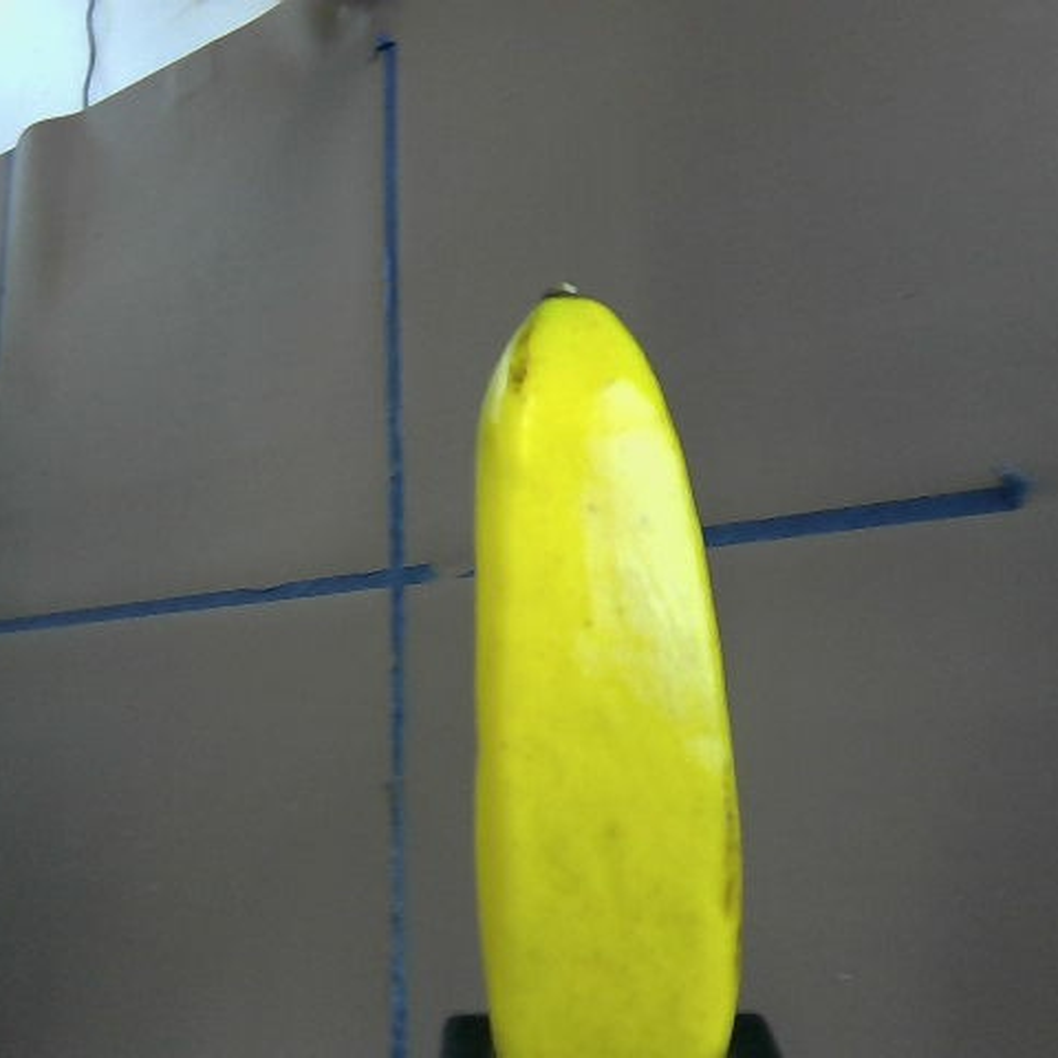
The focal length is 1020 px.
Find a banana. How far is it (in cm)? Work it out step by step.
Location: (609, 869)
Edges: (477, 672), (721, 672)
Size in the image = 721 - 477 = 244 px
True size: about 2.8 cm
Depth = focal length * true size / size in the image = 1020 * 2.8 / 244 = 11.7 cm
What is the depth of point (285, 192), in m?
0.655
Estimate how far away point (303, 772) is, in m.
0.562
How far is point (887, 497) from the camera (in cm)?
42.1
